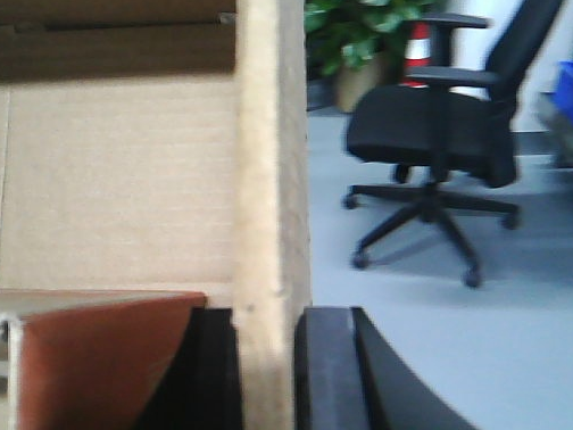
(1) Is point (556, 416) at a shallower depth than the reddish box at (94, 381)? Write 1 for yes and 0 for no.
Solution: 0
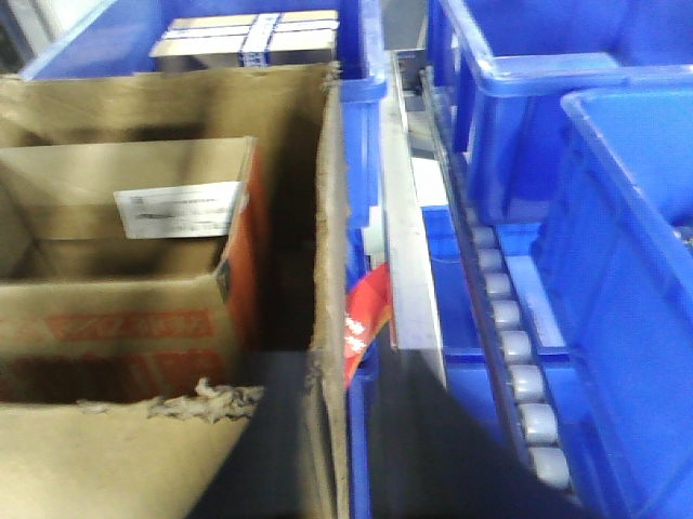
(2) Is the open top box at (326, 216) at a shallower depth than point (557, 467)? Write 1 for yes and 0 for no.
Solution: 1
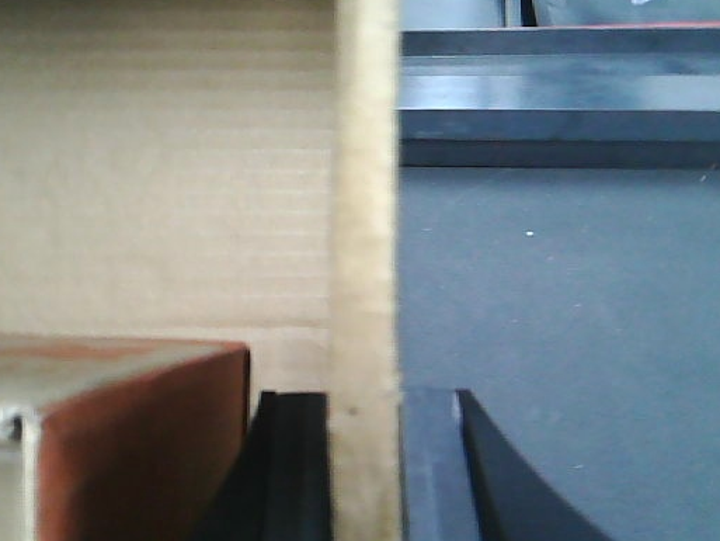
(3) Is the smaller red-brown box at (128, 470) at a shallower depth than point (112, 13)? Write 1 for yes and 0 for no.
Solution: 1
